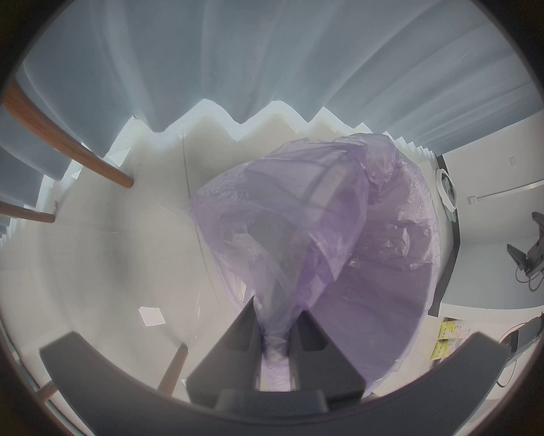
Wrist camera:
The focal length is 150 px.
Which is the more distant of pixel <259, 96> and pixel <180, 318>? pixel <259, 96>
Taking depth into account, what's the distance between pixel <175, 337> and pixel <214, 145> in centimeters? about 49.2cm
Tell me the distance from the viewpoint to pixel <175, 337>. Use centimeters. about 24.4cm
Work out how far pixel <170, 160> is from pixel <213, 149>. Use centimeters. about 11.3cm
How far does the camera sit from pixel <213, 149> in centimeters? about 35.2cm
Distance, pixel <180, 318> to pixel <259, 96> in centimeters? about 56.1cm
Estimate depth: pixel <214, 145>. Use centimeters. about 35.4cm
